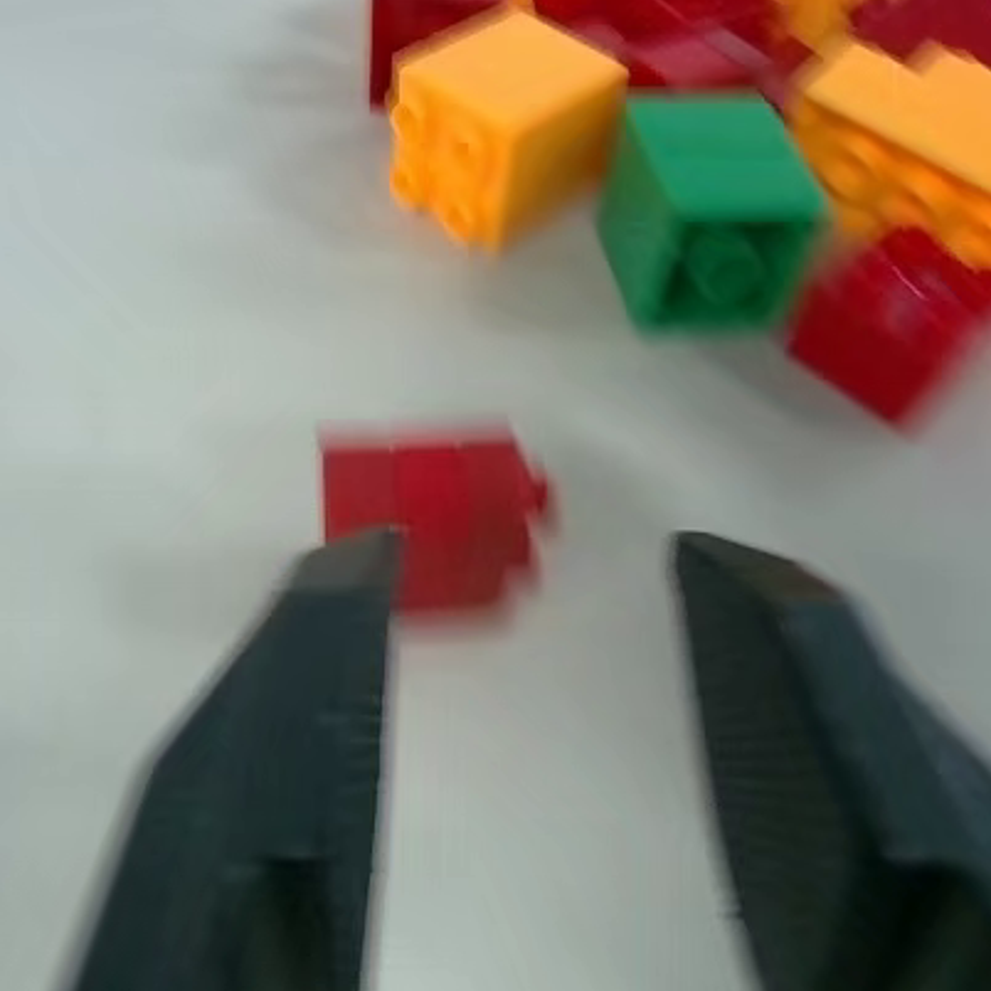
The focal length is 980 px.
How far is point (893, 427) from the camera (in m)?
0.188
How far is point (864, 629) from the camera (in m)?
0.076
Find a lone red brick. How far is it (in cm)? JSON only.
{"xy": [432, 513], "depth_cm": 14.2}
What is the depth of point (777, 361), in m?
0.200
